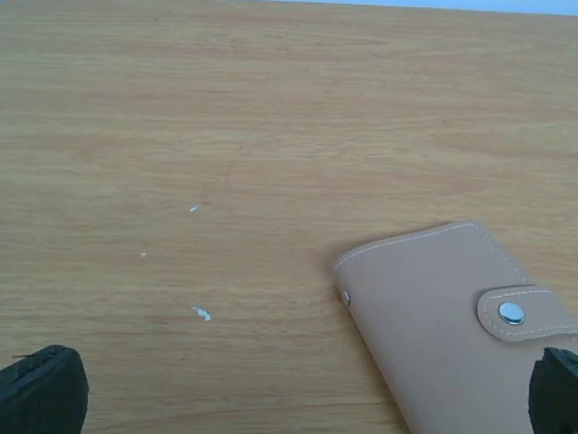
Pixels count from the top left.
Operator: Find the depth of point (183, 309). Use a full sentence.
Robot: By my estimate, point (183, 309) is 0.203 metres from the camera.
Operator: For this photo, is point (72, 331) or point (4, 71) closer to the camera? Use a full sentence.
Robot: The nearer to the camera, of point (72, 331) and point (4, 71), is point (72, 331).
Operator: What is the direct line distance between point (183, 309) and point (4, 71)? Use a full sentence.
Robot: The segment joining point (183, 309) and point (4, 71) has a length of 0.230 metres.
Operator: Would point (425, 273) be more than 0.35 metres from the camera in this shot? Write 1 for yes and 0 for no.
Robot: 0
